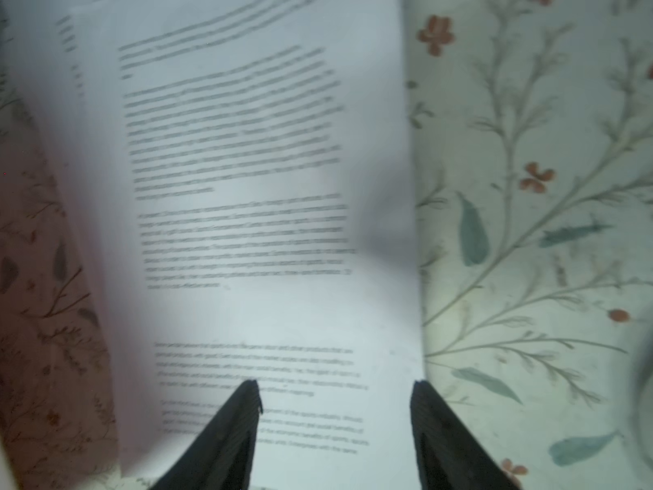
how much behind pixel (520, 139) is pixel (294, 250)

1.4 inches

Which is more close to camera, pixel (380, 152) or pixel (74, 275)?

Pixel (380, 152)

Quick one: depth of the printed page seen at (254, 170)?

6.4 inches

How much distance lies between the printed page seen at (254, 170) and pixel (380, 152), point to point?

2.9 inches

Q: distance between pixel (520, 139) and pixel (250, 203)?

5.6 inches

depth from camera for pixel (250, 203)

6.5 inches

Tell me the distance from the viewpoint to pixel (342, 218).

5.9 inches

